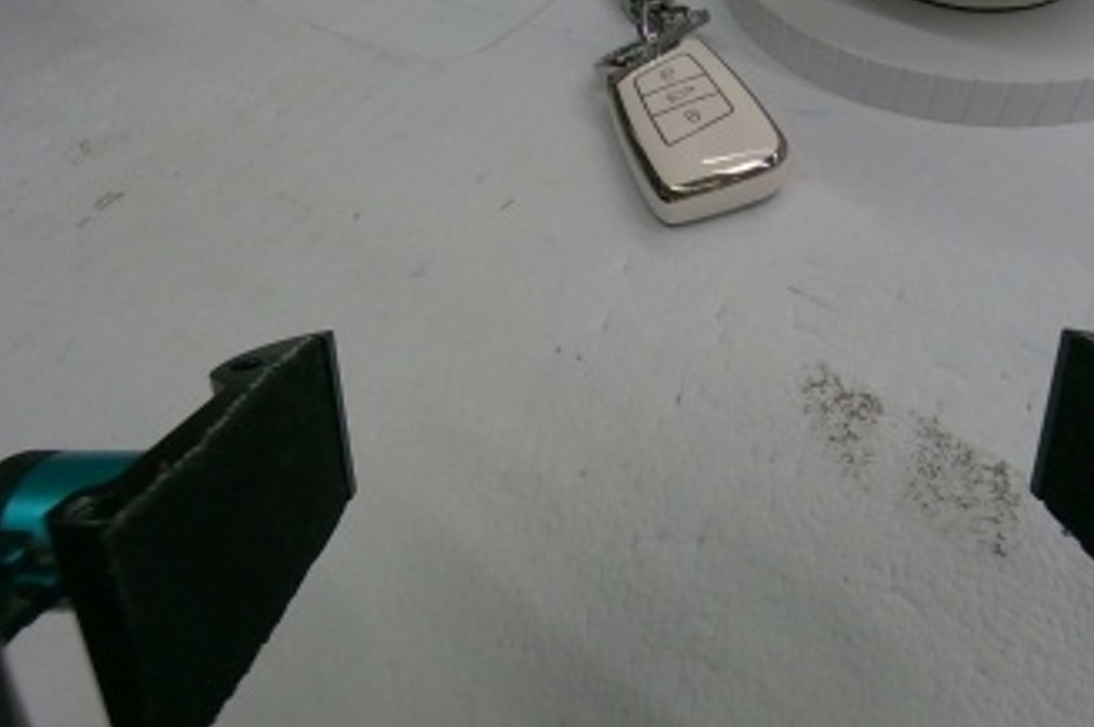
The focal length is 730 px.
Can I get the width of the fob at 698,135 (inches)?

My estimate is 1.5 in.

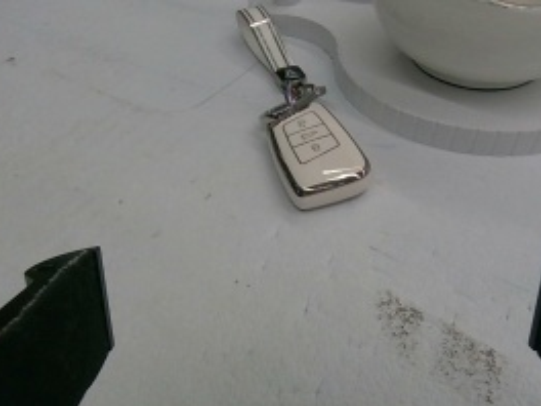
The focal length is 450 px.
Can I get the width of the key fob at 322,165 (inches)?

My estimate is 1.6 in.

